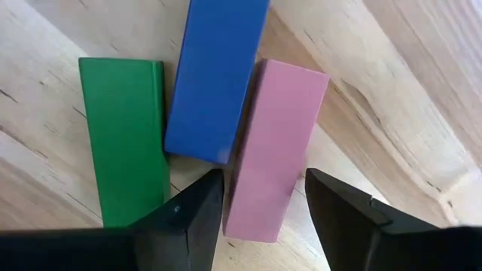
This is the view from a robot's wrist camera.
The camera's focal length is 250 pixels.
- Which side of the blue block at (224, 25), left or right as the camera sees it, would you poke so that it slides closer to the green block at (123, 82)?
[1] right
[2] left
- 1
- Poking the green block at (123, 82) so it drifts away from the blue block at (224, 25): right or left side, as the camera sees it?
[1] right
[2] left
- 1
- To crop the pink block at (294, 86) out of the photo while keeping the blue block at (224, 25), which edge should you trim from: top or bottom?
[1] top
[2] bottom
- 2
